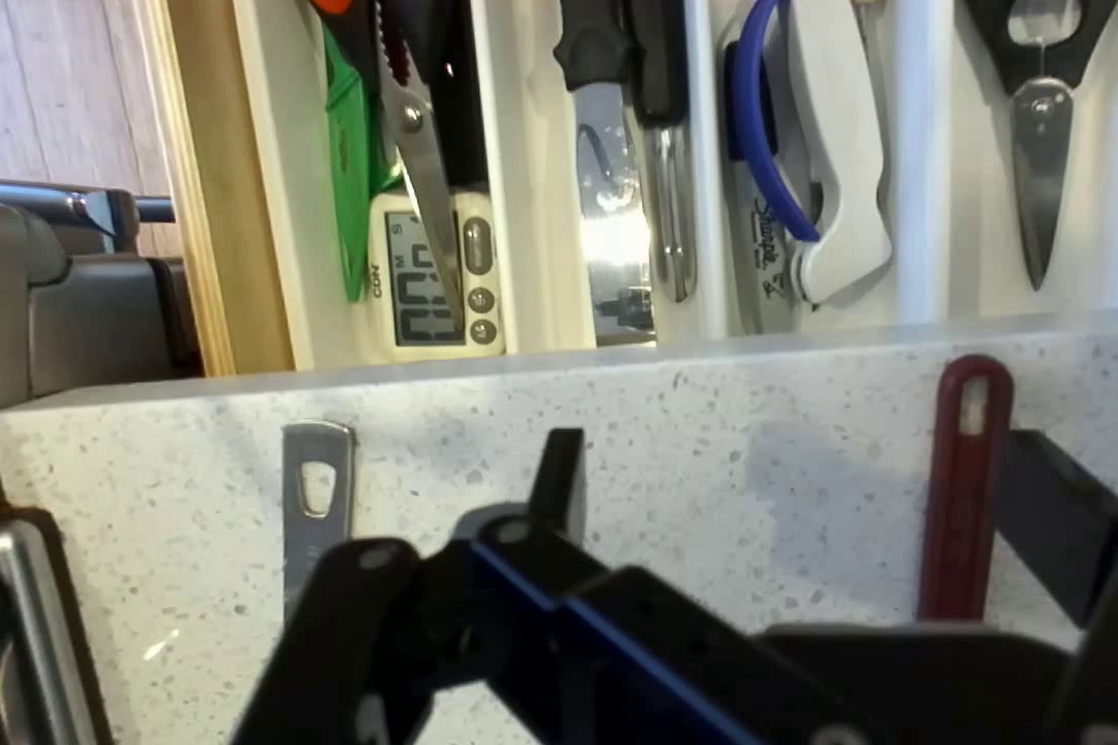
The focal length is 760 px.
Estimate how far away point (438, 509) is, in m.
0.234
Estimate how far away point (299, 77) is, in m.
0.339
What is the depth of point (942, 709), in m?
0.083
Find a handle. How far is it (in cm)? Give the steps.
Location: (592, 53)
Endpoints: (556, 45), (634, 45)
Size in pixels = 634 - 556 = 78 px
True size ~ 3.4 cm
Distance = focal length * true size / size in pixels = 760 * 3.4 / 78 = 33.1 cm
